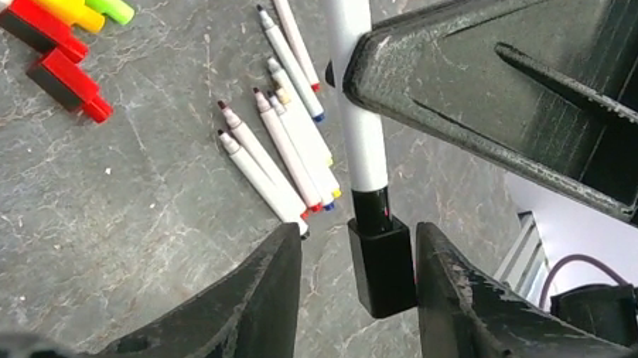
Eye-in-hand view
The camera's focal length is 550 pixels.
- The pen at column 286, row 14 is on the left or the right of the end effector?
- That's left.
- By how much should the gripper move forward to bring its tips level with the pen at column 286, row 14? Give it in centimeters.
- 24.2 centimeters.
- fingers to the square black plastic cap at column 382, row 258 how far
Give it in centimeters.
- I'd put it at 2.0 centimeters.
